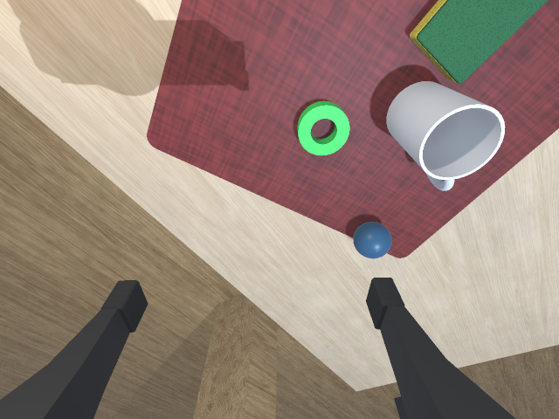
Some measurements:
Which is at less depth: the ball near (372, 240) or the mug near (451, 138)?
the mug
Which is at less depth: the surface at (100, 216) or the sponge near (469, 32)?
the sponge near (469, 32)
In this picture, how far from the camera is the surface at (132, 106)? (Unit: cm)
32.8 cm
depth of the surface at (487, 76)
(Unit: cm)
30.5 cm
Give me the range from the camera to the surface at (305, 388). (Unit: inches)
97.8 in
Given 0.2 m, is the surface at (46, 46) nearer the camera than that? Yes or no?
no
